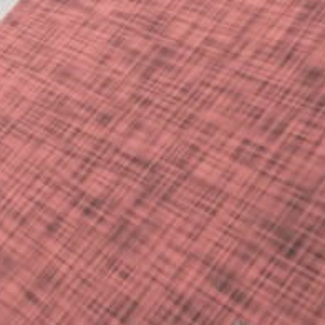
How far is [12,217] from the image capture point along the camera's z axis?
0.310 m

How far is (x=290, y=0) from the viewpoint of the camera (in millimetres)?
310

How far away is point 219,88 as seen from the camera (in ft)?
0.977

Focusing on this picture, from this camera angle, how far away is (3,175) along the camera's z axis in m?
0.330

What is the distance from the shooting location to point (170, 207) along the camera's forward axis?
0.271 m
